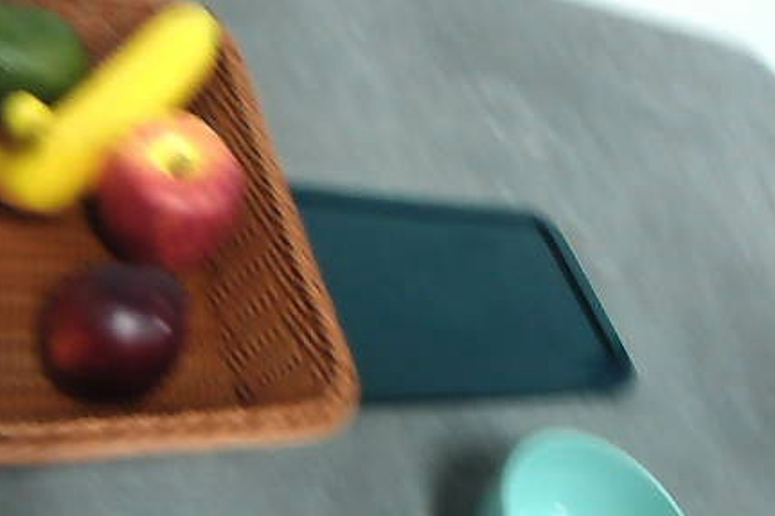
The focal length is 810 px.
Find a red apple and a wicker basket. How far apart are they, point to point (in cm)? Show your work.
Red apple: pixel (171, 191), depth: about 37.9 cm
Wicker basket: pixel (263, 374), depth: about 39.6 cm
Difference across the image: about 9.6 cm
Depth difference = 39.6 - 37.9 = 1.7 cm
Total distance = sqrt(difference across the image^2 + depth difference^2) = sqrt(9.6^2 + 1.7^2) = 9.7 cm
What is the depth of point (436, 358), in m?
0.490
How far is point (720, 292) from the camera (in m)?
0.678
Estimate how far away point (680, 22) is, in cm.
99.5
